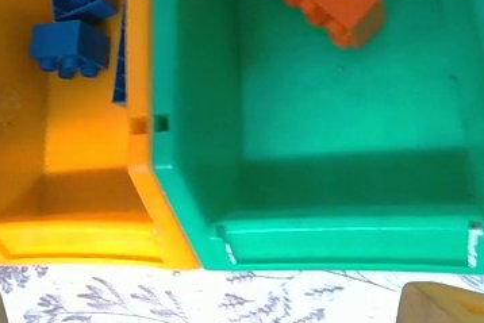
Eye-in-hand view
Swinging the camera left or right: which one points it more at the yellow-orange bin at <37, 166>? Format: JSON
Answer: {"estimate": "left"}
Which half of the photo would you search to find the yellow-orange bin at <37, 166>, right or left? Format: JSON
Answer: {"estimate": "left"}
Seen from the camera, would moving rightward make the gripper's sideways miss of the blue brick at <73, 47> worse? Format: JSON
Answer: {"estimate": "yes"}
